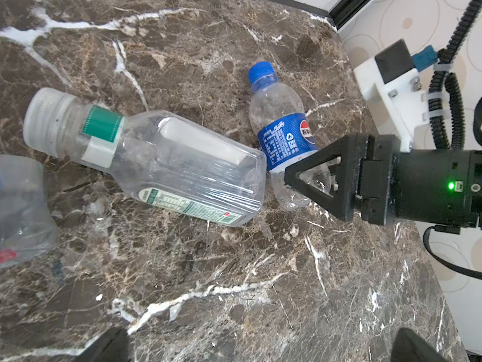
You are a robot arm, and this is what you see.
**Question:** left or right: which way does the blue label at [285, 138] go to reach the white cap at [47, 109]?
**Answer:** Left.

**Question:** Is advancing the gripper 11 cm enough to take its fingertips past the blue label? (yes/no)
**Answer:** No.

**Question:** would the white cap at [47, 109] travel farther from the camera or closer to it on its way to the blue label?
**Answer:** Farther.

